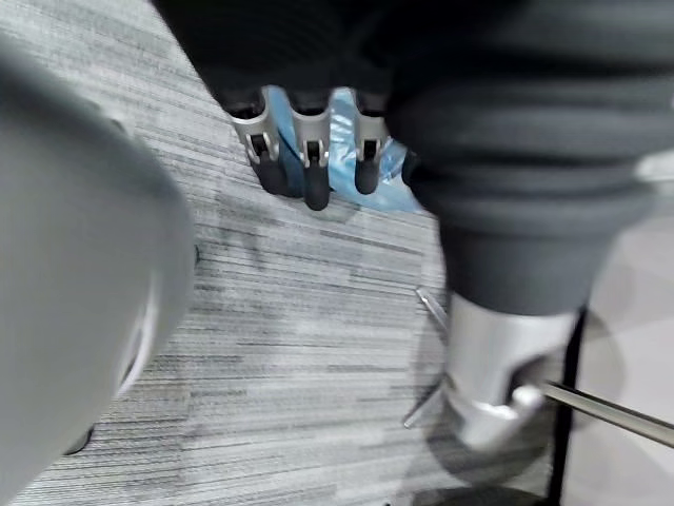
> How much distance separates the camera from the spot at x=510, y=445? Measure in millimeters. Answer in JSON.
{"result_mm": 919}
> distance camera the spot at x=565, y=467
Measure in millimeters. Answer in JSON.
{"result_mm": 930}
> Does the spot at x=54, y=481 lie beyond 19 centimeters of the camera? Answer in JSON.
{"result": true}
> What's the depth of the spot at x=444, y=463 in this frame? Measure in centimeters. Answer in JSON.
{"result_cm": 80.2}
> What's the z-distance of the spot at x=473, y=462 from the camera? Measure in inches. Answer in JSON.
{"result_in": 33.5}
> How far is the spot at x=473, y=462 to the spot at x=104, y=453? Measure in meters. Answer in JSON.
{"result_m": 0.831}
